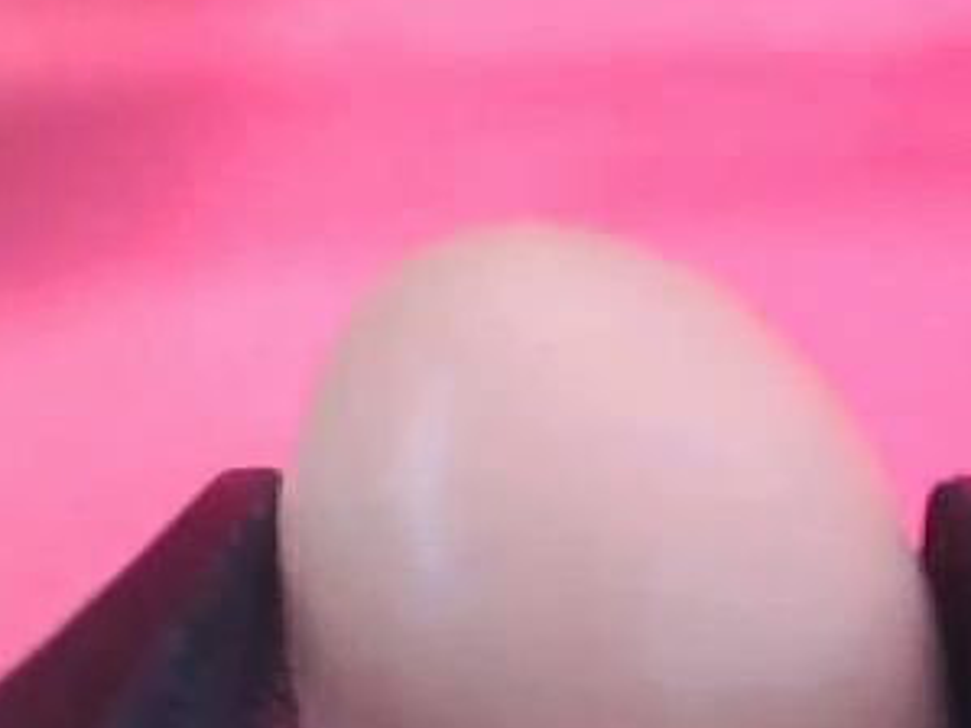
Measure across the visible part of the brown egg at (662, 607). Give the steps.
Real span ≈ 4.1 cm
Edges: (290, 607), (927, 607)
Span in the image = 927 - 290 = 637 px
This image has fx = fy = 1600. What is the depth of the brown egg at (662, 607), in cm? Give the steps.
Distance = focal length · real span / span in the image = 1600 · 4.1 / 637 = 10.3 cm
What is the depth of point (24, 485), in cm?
19.8
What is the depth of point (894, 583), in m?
0.104
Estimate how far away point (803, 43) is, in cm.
20.5
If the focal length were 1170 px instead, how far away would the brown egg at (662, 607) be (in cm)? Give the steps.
Distance = focal length · real span / span in the image = 1170 · 4.1 / 637 = 7.5 cm
